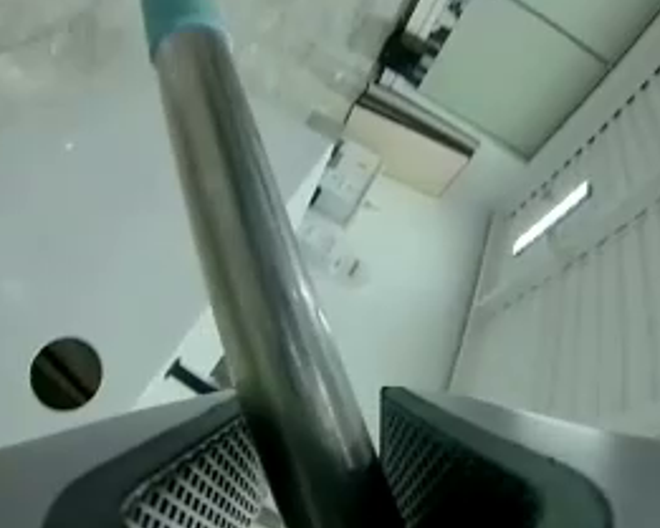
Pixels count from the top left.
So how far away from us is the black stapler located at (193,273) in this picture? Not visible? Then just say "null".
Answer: null
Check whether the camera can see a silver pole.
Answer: Yes
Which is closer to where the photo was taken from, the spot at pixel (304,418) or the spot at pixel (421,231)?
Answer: The spot at pixel (304,418)
